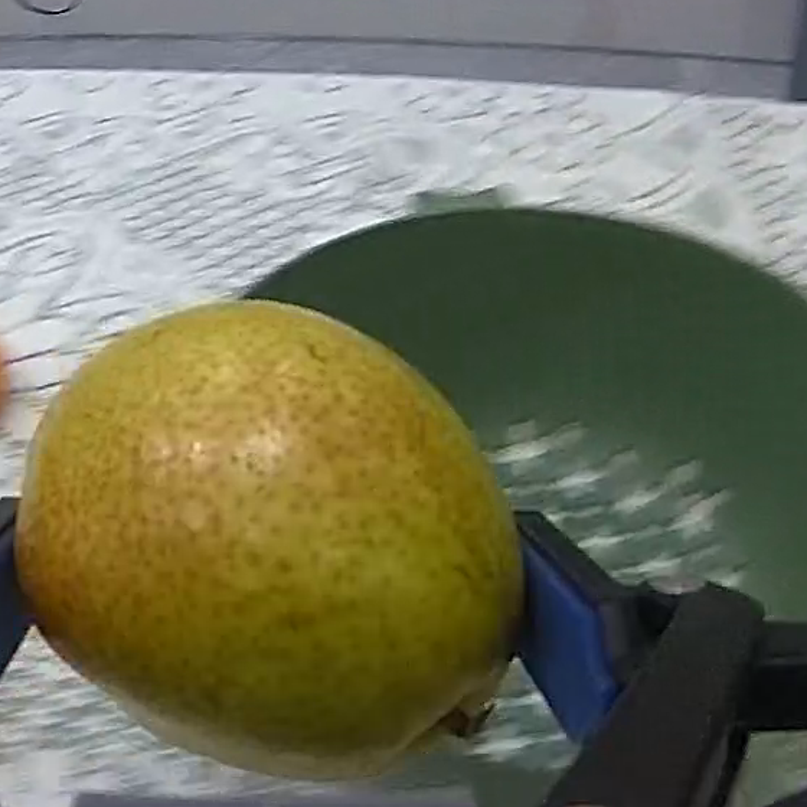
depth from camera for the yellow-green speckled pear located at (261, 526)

107 mm

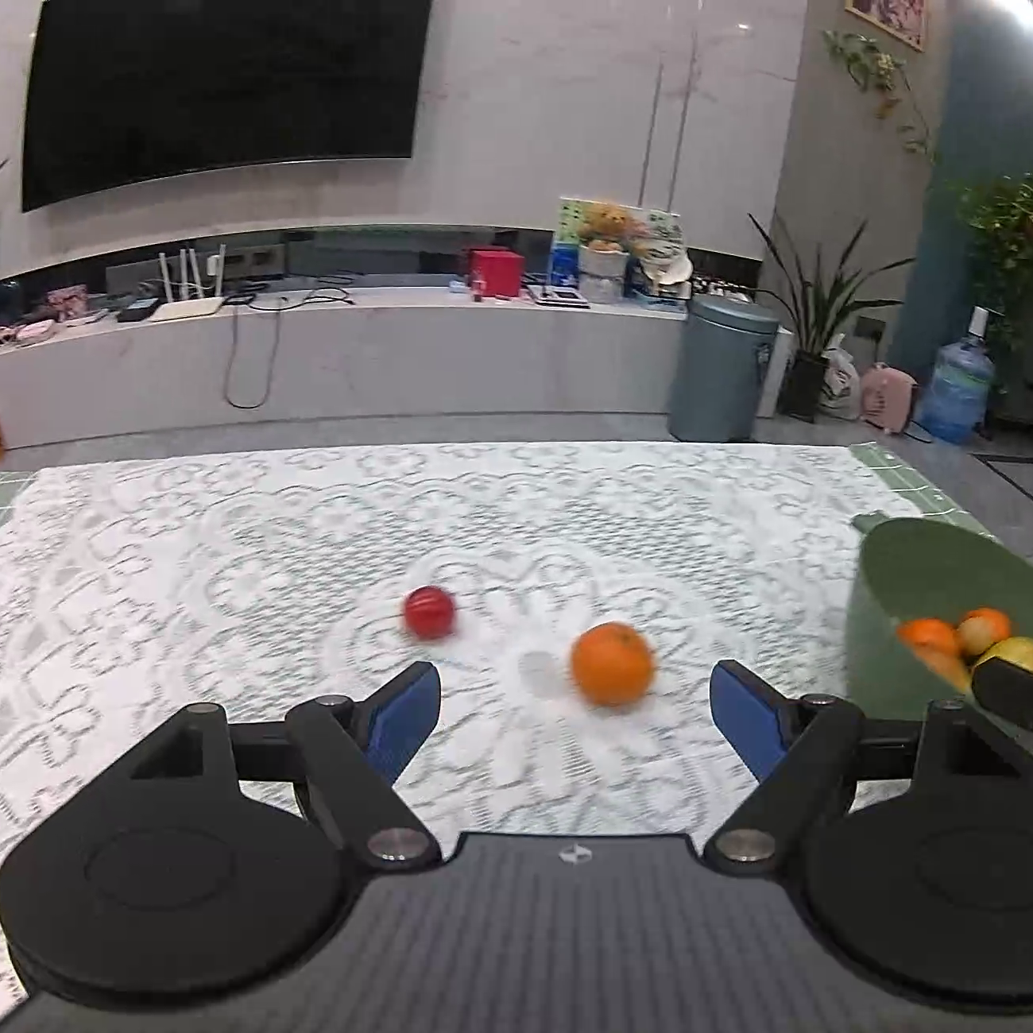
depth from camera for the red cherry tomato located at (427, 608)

321 mm

